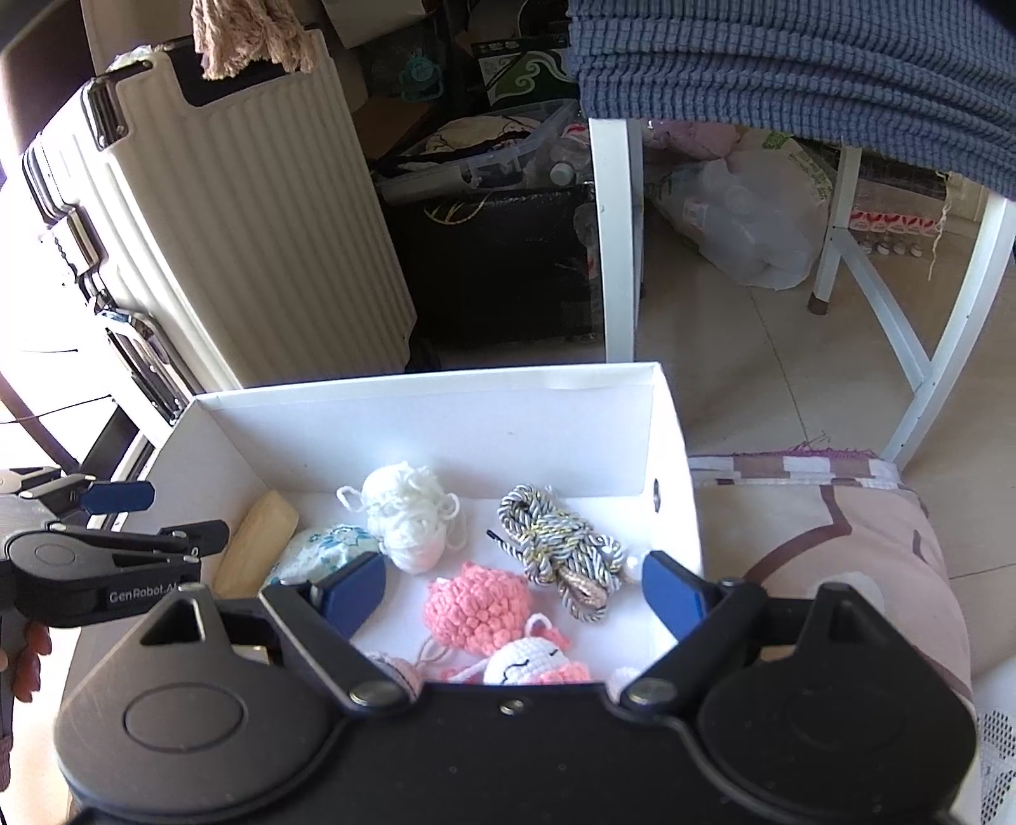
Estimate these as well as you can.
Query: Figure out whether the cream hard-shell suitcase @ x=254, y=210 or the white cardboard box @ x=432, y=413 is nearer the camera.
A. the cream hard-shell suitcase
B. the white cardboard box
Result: B
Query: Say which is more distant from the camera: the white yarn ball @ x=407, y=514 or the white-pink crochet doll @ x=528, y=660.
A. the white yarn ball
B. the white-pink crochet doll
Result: A
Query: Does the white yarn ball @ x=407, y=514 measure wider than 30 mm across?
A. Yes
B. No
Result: A
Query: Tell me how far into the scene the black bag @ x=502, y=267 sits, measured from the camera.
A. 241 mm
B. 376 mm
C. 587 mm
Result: C
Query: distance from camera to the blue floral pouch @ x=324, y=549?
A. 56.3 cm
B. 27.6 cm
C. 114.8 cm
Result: B
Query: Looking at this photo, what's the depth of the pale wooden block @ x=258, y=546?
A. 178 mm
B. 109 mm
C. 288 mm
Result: C
